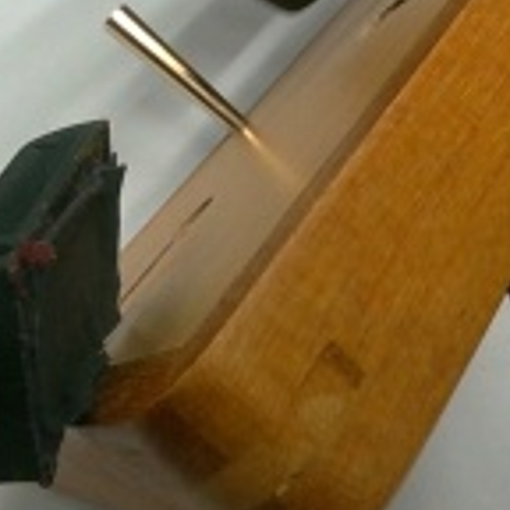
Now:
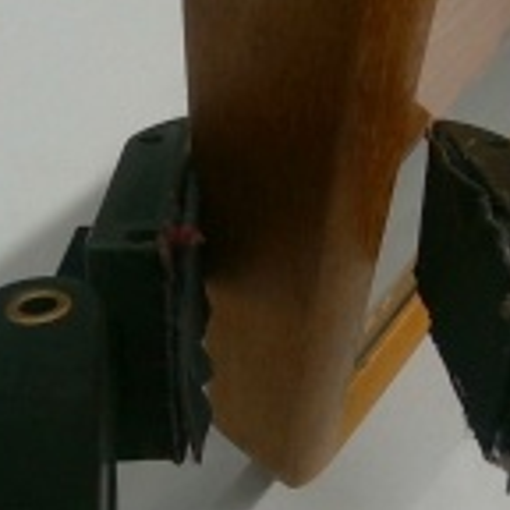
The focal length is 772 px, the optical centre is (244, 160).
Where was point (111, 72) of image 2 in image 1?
[10, 147]
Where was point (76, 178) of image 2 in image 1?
out of view
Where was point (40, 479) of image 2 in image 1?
on the gripper
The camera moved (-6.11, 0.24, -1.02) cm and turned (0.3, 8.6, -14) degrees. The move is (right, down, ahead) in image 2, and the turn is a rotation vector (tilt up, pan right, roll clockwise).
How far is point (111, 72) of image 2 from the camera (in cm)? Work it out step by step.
Match in image 1: (10, 147)
Lens distortion: small
Without the rotation = (10, 147) rotated by (-0.3, -8.6, 14) degrees = (-112, 76)
Shift in x = -112 − 111 = -223 px
Pixels from centre = -112 − 244 = -356 px
Depth = (focal length × move right − pixels from centre × move ahead) ÷ shift = (772 × (-6.11) − (-356) × (-1.02)) ÷ (-223) = (-4716.92 − 363.12) ÷ (-223) = -5080.04 ÷ (-223) = 22.8 cm
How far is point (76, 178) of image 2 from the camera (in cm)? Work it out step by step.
Match in image 1: out of view, so can't triangulate
Depth ≈ 19.8 cm
